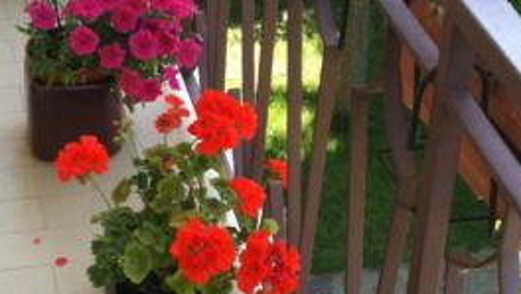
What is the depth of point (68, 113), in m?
2.549
